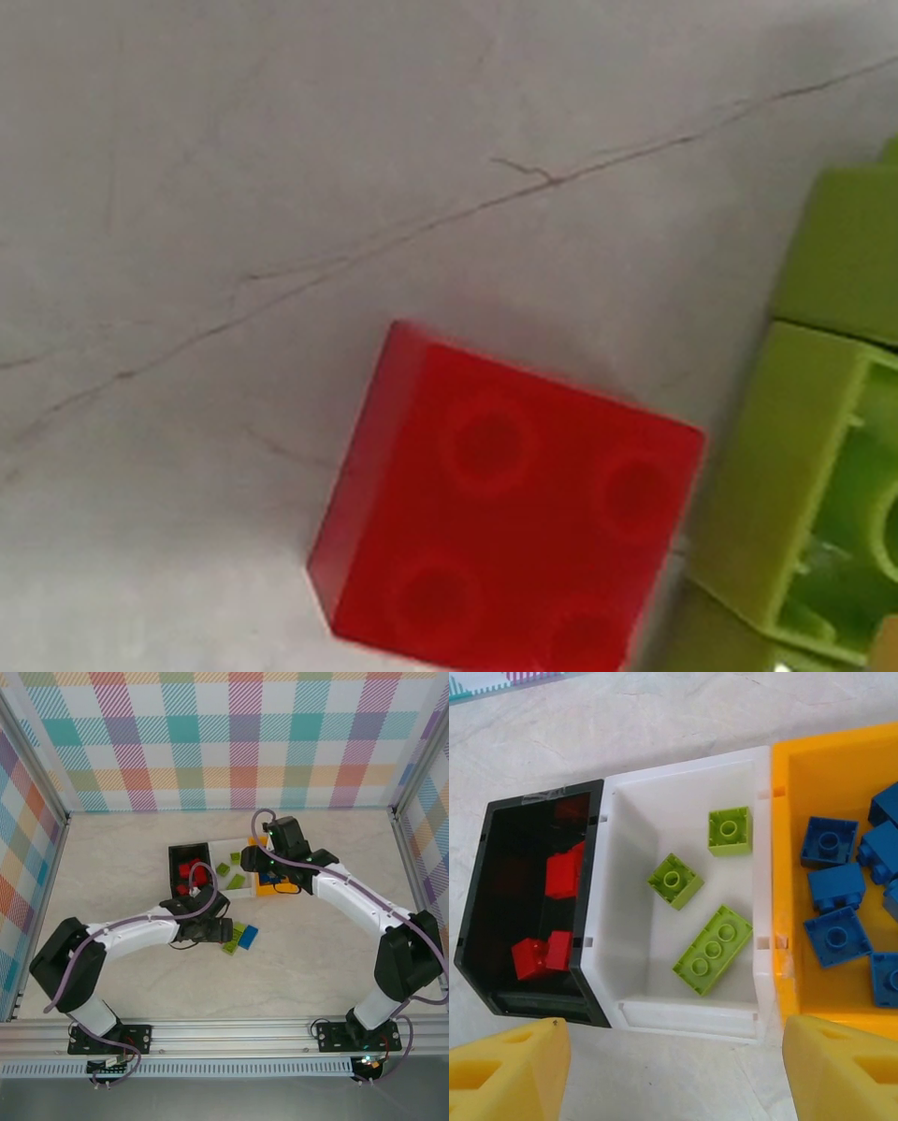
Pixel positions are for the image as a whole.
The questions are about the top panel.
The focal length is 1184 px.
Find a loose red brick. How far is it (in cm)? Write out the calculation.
Location: (505, 514)
Edge pixels: (341, 468), (657, 584)
Size in the image = √((657 − 341)² + (584 − 468)²) = 337 px
Actual size ≈ 3.5 cm
Distance = focal length × actual size / size in the image = 1184 × 3.5 / 337 = 12.3 cm
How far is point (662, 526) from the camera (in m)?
0.121
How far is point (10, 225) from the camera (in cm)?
12.9
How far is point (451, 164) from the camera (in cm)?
13.6
